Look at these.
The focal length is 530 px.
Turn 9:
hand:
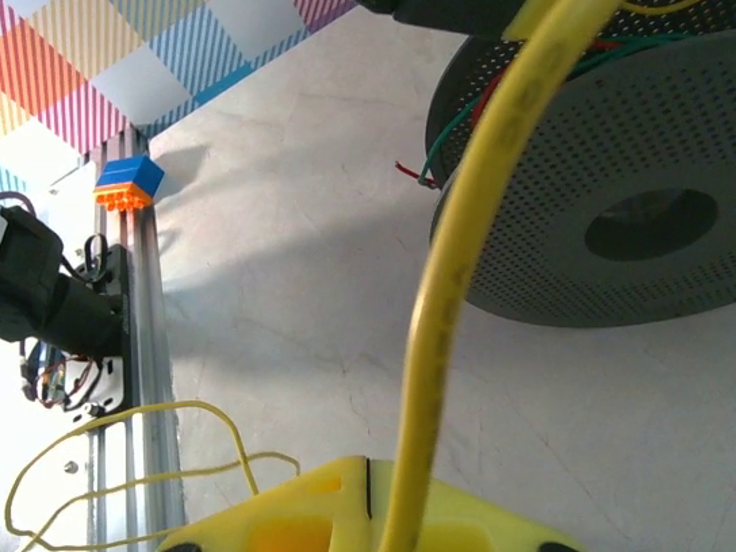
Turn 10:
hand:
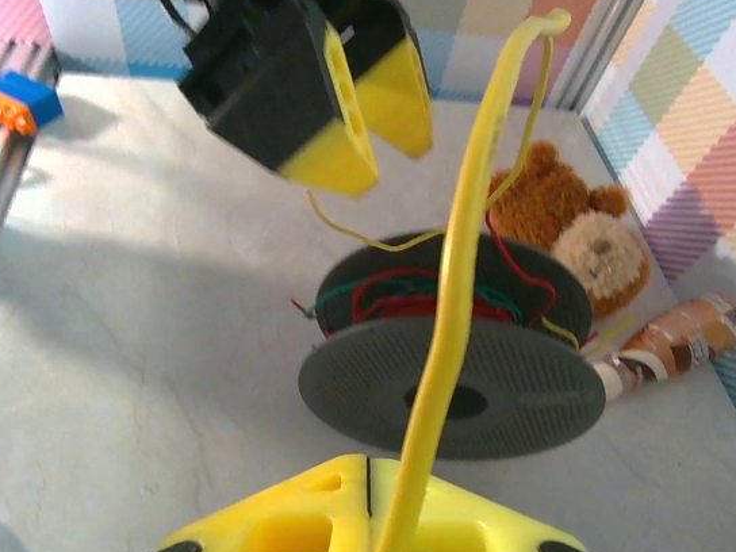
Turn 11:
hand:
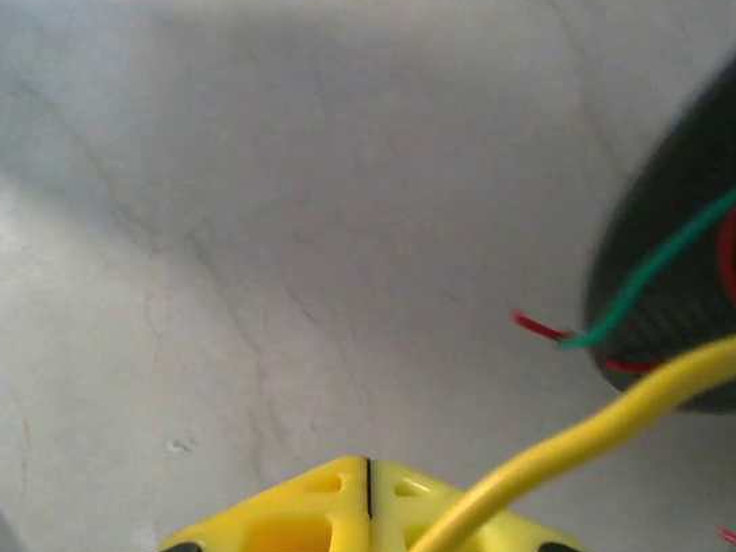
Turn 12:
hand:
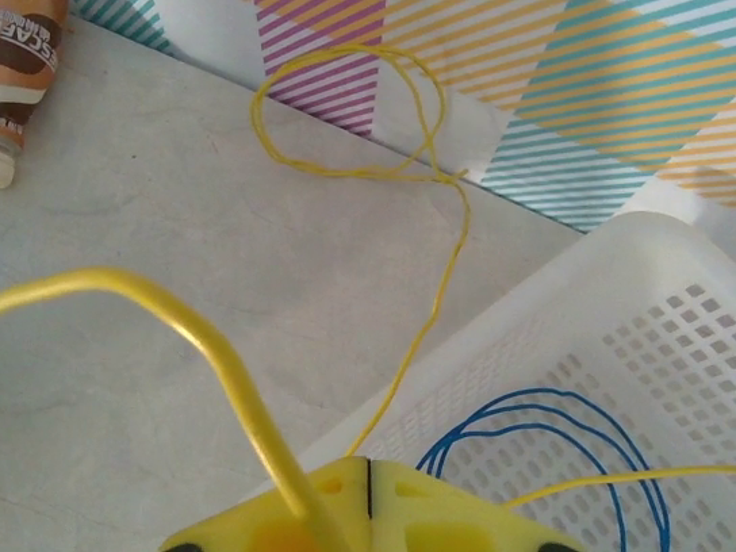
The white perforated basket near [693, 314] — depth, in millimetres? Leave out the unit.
278

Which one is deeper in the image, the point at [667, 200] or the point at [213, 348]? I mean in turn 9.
point at [213, 348]

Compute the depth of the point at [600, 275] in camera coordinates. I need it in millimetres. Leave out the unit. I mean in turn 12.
275

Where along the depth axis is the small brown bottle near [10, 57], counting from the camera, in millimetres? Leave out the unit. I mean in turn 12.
350

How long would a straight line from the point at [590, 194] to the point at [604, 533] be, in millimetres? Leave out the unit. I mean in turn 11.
138

